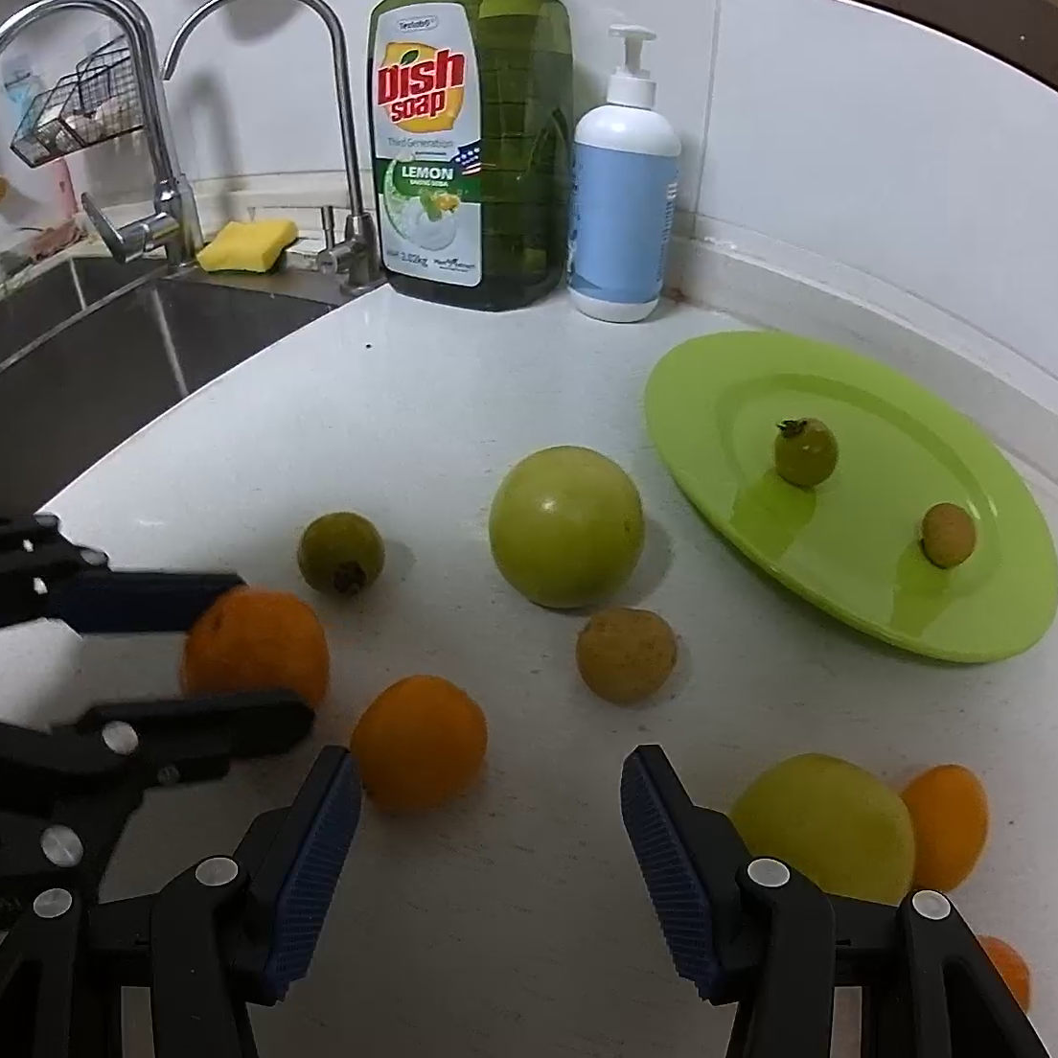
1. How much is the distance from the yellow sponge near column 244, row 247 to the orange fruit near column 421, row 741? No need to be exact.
The orange fruit near column 421, row 741 lies at a distance from the yellow sponge near column 244, row 247 of about 51 cm.
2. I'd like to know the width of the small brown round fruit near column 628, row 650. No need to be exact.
In reality, the small brown round fruit near column 628, row 650 is 3 cm wide.
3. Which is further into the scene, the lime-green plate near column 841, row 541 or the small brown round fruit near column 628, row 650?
Of the lime-green plate near column 841, row 541 and the small brown round fruit near column 628, row 650, the camera is farther from the lime-green plate.
